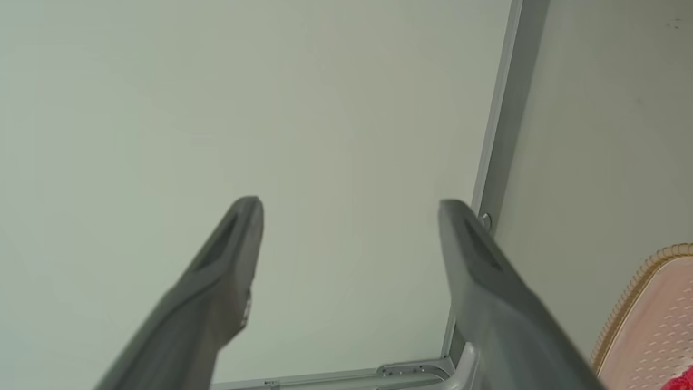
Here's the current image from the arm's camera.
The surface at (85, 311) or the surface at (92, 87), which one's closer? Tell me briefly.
The surface at (92, 87) sits closer.

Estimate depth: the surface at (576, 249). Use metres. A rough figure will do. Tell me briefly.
About 0.68 m.

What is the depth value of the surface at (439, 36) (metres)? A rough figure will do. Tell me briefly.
Roughly 0.69 m from the viewpoint.

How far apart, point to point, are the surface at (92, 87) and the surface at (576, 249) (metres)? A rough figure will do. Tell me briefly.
Just about 0.78 m.

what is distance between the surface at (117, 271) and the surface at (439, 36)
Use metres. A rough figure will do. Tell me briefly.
About 0.70 m apart.

